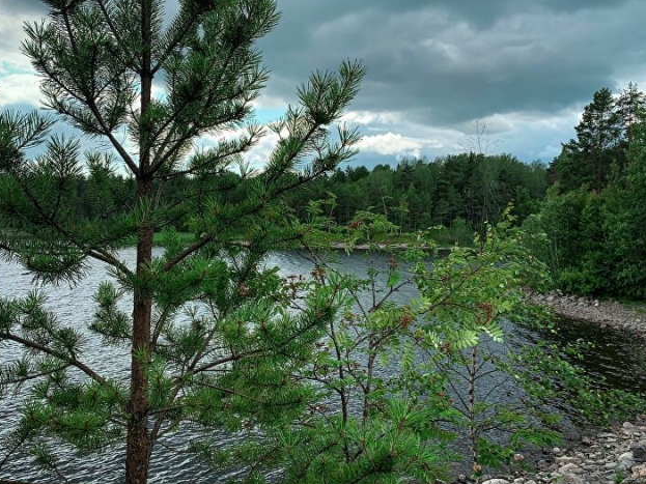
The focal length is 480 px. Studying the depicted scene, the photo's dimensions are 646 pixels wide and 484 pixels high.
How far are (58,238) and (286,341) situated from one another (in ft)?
5.41

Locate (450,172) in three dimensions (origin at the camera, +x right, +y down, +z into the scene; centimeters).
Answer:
(1901, -1043, 7172)

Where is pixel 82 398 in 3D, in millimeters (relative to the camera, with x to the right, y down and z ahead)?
(-1730, 1123, 3412)

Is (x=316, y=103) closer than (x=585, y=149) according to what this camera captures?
Yes

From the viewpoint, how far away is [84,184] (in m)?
3.56

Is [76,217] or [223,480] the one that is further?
[223,480]

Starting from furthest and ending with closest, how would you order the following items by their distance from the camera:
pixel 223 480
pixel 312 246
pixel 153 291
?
pixel 223 480 → pixel 312 246 → pixel 153 291

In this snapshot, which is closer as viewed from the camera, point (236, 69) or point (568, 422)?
point (236, 69)

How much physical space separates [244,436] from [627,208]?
93.2 ft

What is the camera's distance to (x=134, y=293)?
347 cm

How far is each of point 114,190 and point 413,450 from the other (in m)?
3.06

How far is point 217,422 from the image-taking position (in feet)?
13.0

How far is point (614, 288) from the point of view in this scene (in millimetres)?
30310

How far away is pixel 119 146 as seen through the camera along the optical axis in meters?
3.57

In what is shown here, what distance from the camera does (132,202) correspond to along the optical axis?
412cm

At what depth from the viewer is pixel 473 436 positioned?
204 inches

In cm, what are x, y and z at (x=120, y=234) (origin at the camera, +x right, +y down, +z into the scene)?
(-137, -5, 319)

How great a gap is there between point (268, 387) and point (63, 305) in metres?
22.5

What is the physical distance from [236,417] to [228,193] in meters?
1.94

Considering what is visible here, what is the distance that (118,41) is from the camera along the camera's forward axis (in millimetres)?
3479

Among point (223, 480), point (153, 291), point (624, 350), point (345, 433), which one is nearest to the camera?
point (345, 433)

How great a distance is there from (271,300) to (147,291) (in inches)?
39.3

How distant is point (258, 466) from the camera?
13.0 feet
